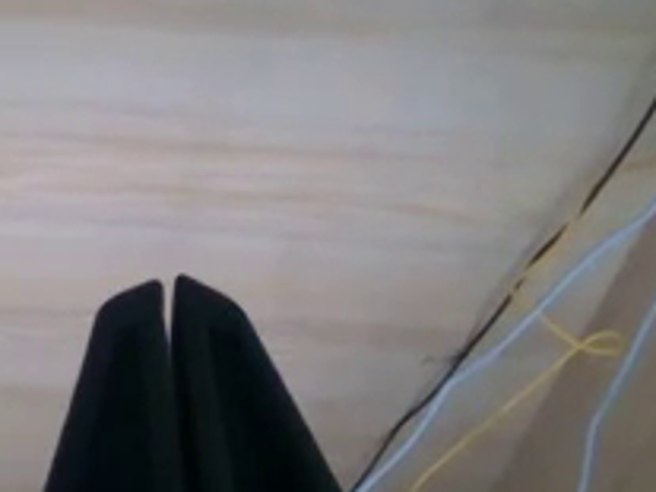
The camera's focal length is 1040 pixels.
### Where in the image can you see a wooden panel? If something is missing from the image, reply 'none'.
(128, 84)

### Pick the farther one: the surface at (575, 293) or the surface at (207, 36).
The surface at (575, 293) is the farther one.

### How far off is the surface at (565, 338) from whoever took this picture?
About 105.9 centimeters.

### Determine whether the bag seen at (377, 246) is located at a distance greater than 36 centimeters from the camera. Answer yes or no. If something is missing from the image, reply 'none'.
none

